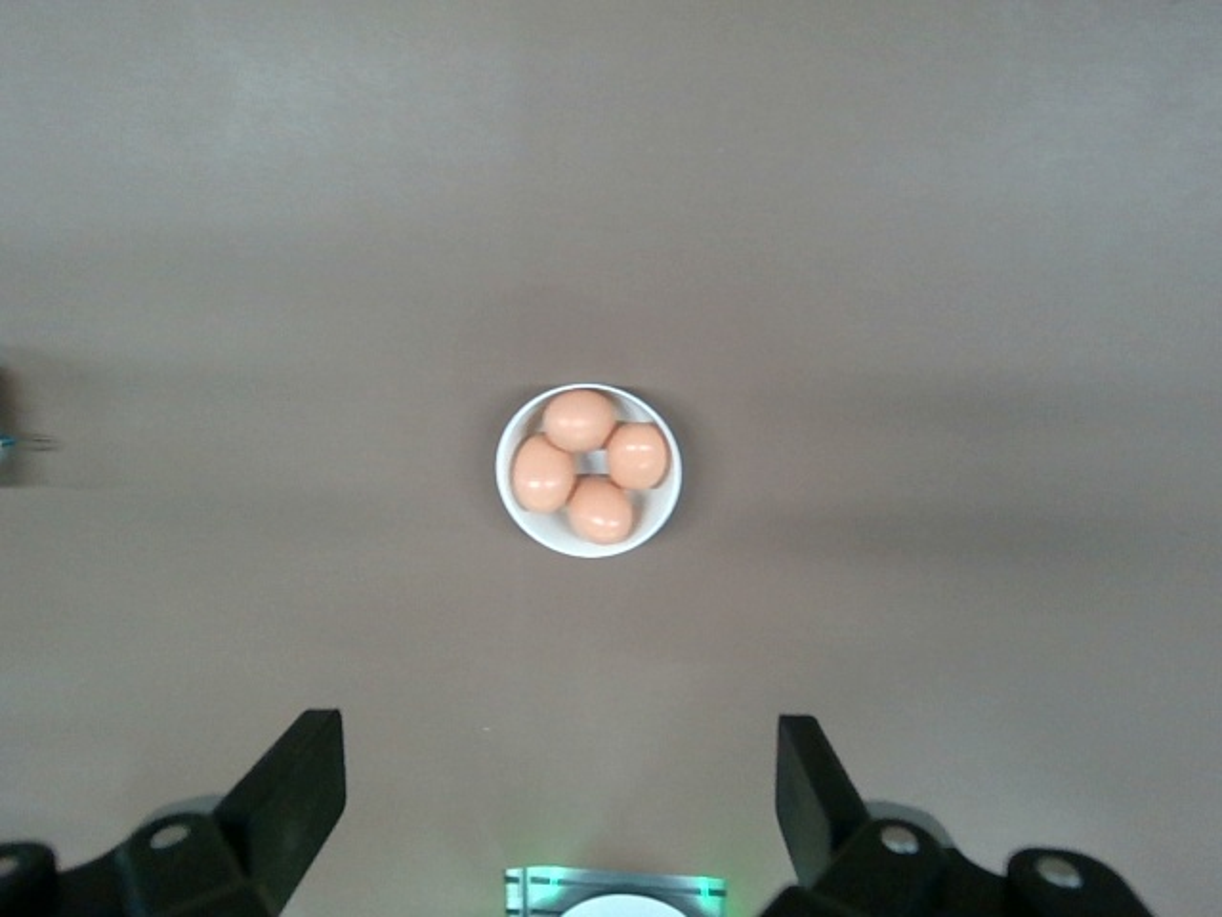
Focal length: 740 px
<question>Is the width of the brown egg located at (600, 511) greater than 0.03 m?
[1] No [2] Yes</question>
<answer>2</answer>
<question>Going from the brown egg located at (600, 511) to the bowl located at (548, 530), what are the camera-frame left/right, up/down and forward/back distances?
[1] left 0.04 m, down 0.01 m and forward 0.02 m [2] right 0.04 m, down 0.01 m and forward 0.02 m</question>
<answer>1</answer>
